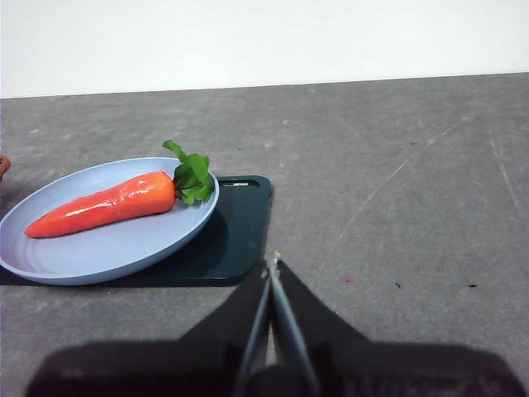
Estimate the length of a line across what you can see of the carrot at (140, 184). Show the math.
Physical size: about 15.6 cm
Opposite edges: (43, 215), (207, 163)
Apparent size = sqrt((207 - 43)^2 + (215 - 163)^2) = 172 px
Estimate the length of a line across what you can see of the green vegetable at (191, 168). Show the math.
Physical size: about 3.4 cm
Opposite edges: (174, 173), (209, 164)
Apparent size = sqrt((209 - 174)^2 + (173 - 164)^2) = 36 px
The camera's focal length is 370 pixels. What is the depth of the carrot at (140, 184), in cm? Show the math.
Depth = focal length * physical size / apparent size = 370 * 15.6 / 172 = 33.6 cm
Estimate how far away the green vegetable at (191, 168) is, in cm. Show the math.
Depth = focal length * physical size / apparent size = 370 * 3.4 / 36 = 34.9 cm
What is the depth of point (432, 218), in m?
0.347
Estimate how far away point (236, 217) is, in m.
0.367
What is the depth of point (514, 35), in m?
0.656
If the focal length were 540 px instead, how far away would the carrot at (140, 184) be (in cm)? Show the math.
Depth = focal length * physical size / apparent size = 540 * 15.6 / 172 = 49.0 cm
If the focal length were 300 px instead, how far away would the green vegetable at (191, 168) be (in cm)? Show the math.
Depth = focal length * physical size / apparent size = 300 * 3.4 / 36 = 28.3 cm
